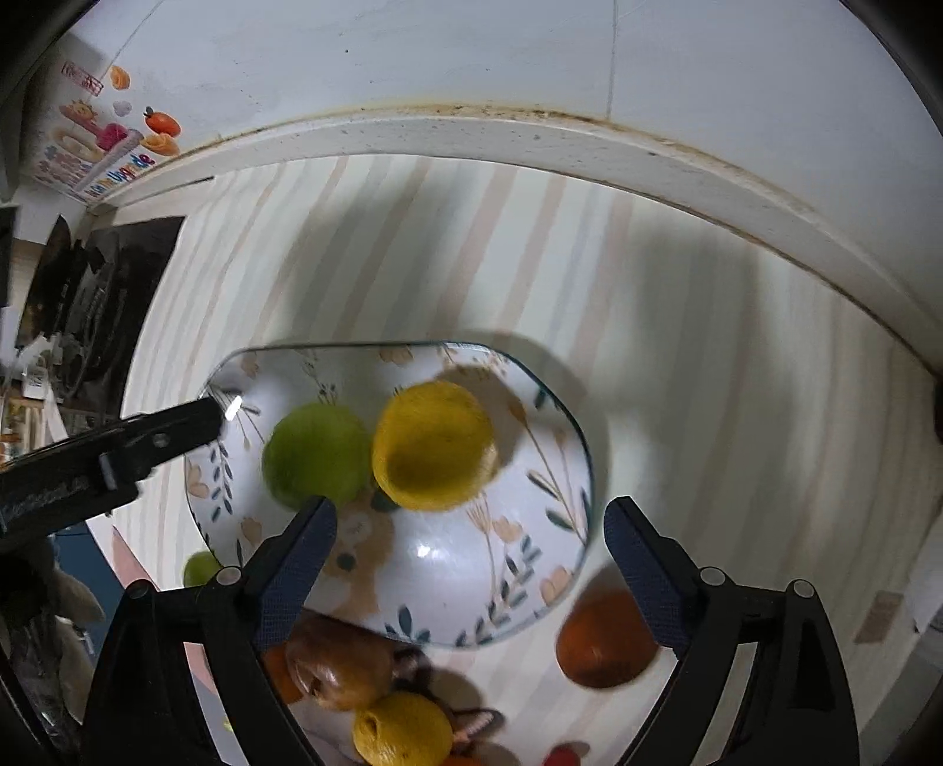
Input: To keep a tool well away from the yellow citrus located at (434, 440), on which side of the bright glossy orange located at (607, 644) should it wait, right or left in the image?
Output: Right
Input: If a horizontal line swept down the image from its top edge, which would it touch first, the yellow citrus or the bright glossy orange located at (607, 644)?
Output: The yellow citrus
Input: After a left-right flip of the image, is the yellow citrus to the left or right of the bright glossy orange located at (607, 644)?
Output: Right
